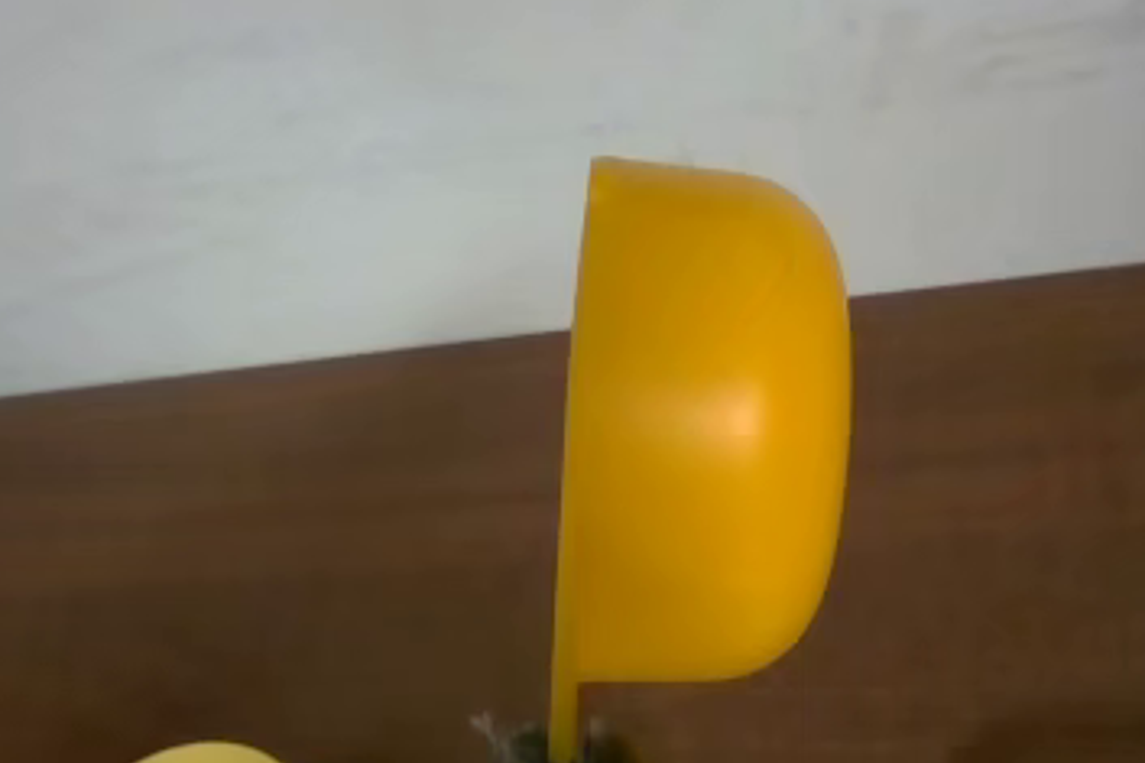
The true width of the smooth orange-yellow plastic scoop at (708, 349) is 27mm.
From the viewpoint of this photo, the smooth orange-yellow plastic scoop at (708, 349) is 99mm away.
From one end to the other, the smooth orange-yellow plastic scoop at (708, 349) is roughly 53mm.
